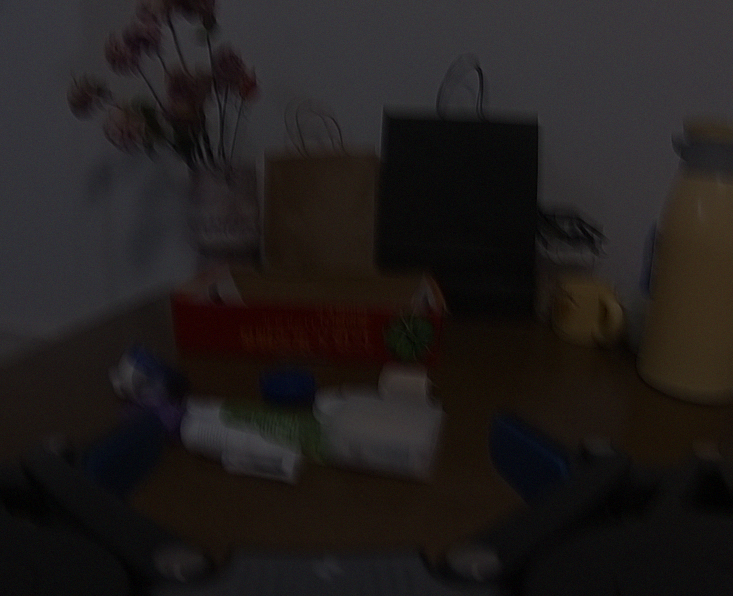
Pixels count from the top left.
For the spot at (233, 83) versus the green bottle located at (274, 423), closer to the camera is the green bottle located at (274, 423).
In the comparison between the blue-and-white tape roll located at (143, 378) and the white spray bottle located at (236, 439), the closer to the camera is the white spray bottle.
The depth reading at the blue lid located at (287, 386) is 457 mm.
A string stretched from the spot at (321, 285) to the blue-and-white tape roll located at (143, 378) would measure 397 mm.
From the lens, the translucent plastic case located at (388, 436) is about 353 mm away.
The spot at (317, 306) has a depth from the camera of 569 mm.
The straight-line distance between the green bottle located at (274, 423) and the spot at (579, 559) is 343 mm.
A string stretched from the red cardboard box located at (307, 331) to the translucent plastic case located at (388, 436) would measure 247 mm.
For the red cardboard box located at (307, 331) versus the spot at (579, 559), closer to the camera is the spot at (579, 559).
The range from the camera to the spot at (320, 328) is 576 mm.
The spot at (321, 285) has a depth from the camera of 796 mm.
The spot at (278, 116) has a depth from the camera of 884 mm.
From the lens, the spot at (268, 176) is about 879 mm away.
